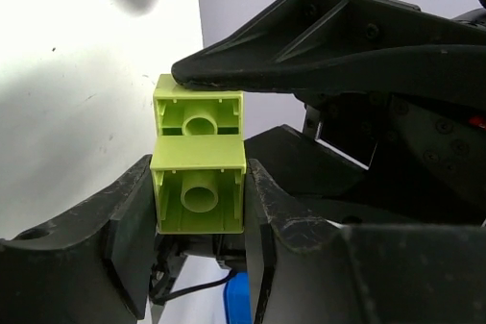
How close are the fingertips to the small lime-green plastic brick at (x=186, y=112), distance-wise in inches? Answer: around 0.9 inches
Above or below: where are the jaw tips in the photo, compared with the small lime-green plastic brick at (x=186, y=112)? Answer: below
